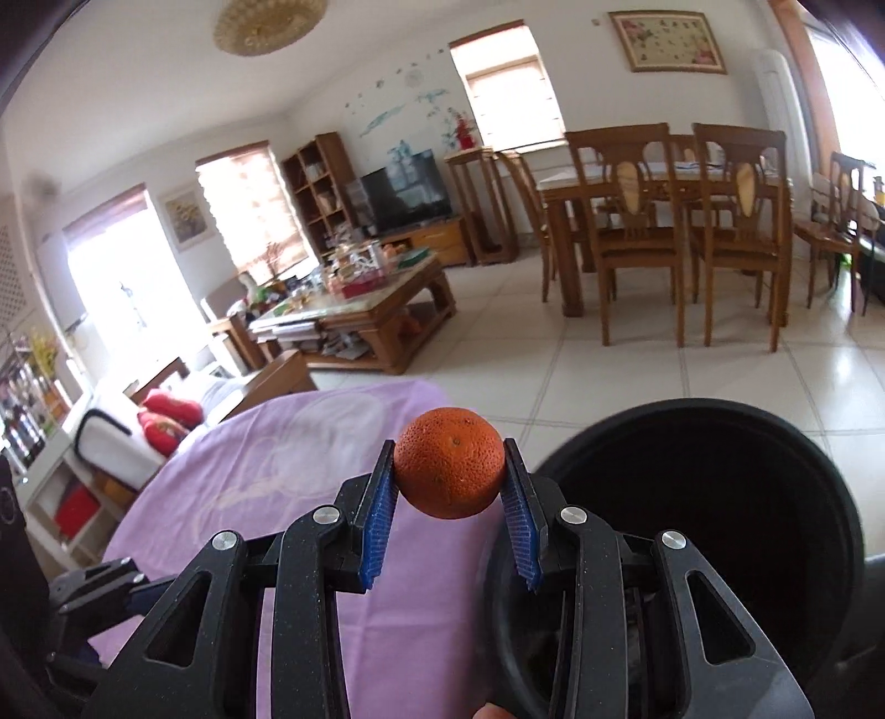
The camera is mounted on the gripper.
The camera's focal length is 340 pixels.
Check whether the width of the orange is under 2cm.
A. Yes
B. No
B
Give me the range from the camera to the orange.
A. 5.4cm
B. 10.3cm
B
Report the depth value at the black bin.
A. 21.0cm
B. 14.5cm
A
